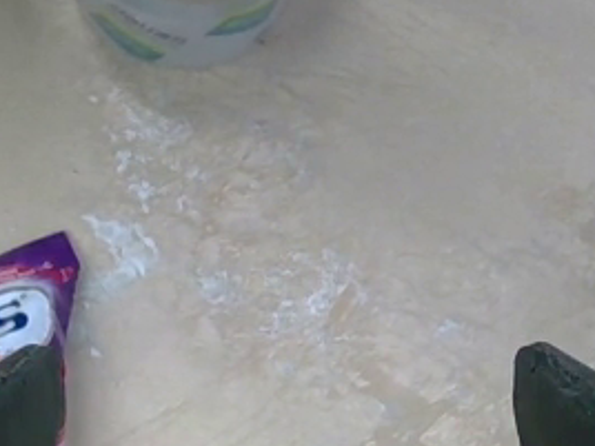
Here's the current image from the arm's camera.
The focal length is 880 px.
**Question:** i need the depth for the surface at (478, 200)
**Answer:** Roughly 37 centimeters.

**Question:** Based on this photo, what's the distance between the surface at (69, 149) and the surface at (502, 305)?
**Answer:** Roughly 19 centimeters.

**Question:** Camera-to-surface at (43, 400) range?
**Answer:** Roughly 14 centimeters.

**Question:** What's the depth to the surface at (502, 305)?
**Answer:** Roughly 36 centimeters.

**Question:** what depth is the surface at (54, 80) at
**Answer:** Roughly 36 centimeters.

**Question:** How far from the camera would you say the surface at (69, 149) is?
**Answer:** Roughly 35 centimeters.

**Question:** need distance the surface at (491, 61) to the surface at (43, 400)
**Answer:** Roughly 30 centimeters.

**Question:** The surface at (491, 61): less than 30 centimeters from camera? Answer yes or no.
**Answer:** No.

